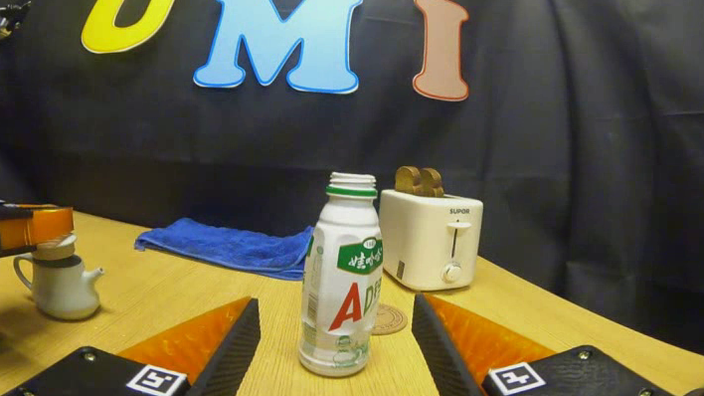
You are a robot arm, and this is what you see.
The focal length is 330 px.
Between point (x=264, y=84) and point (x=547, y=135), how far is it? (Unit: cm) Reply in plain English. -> They're about 65.6 cm apart.
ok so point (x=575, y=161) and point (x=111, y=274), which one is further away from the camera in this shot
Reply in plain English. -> Point (x=575, y=161) is the more distant one.
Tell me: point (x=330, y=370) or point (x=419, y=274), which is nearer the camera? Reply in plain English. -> I'd say point (x=330, y=370).
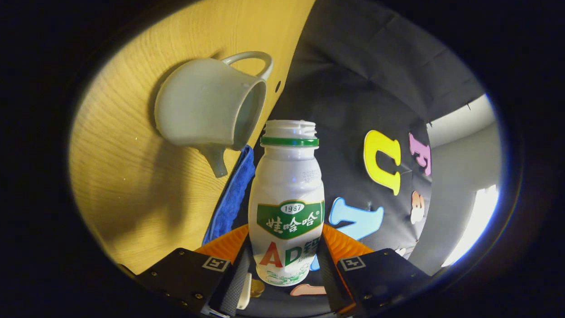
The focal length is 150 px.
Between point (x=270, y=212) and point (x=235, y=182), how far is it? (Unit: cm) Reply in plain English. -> They're about 29.1 cm apart.
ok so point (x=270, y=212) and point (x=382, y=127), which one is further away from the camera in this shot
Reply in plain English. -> Point (x=382, y=127) is the more distant one.
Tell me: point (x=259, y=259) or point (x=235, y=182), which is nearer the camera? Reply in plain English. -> I'd say point (x=259, y=259).
